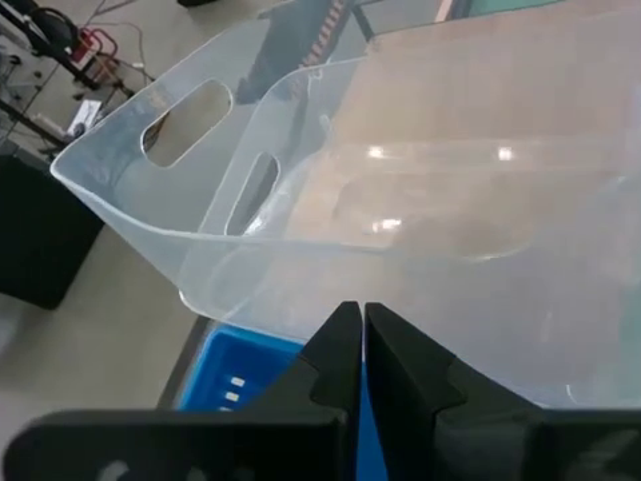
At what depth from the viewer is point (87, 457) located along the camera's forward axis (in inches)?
1.37

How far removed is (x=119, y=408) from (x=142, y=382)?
12.6 centimetres

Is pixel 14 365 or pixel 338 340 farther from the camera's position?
pixel 14 365

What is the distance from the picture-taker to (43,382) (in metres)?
1.88

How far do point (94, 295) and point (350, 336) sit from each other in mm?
2213

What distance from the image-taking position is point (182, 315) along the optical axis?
168.7cm

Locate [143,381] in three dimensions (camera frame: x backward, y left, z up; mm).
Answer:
(-1615, 664, -529)

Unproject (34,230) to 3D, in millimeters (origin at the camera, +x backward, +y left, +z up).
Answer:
(-2051, 1364, 48)

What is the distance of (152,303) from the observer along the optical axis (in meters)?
1.79

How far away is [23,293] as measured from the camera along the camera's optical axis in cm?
200.9

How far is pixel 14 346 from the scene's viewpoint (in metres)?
2.12

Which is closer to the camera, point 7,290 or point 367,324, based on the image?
point 367,324

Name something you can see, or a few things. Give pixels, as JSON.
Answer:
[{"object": "clear wall", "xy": [428, 229]}]

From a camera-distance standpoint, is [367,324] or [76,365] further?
[76,365]

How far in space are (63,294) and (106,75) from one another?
1.64 m

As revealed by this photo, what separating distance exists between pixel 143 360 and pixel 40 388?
0.60 metres

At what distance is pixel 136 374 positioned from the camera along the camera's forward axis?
1.64 metres

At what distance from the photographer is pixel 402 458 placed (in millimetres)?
72
